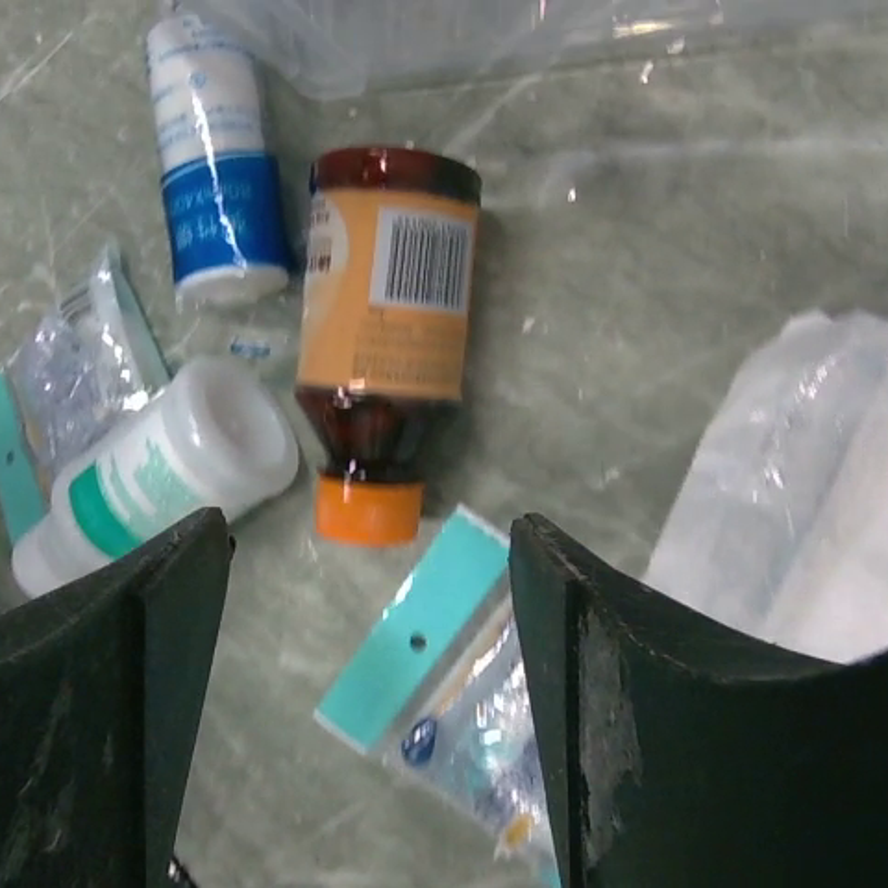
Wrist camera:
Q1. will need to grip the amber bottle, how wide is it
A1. 1.6 inches.

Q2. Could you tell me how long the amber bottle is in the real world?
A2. 3.8 inches.

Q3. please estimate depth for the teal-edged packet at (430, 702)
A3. 8.1 inches.

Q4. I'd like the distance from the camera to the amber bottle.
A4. 6.8 inches.

